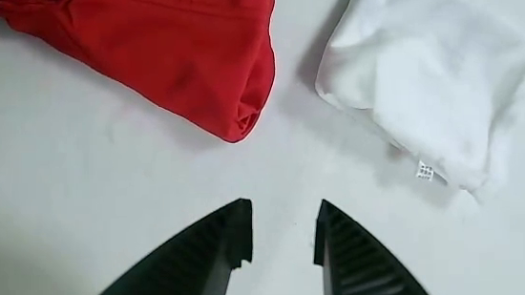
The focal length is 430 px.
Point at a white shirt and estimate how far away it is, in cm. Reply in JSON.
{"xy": [432, 68], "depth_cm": 31.9}
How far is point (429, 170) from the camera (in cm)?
31.1
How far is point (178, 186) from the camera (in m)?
0.280
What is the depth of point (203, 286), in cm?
9.5
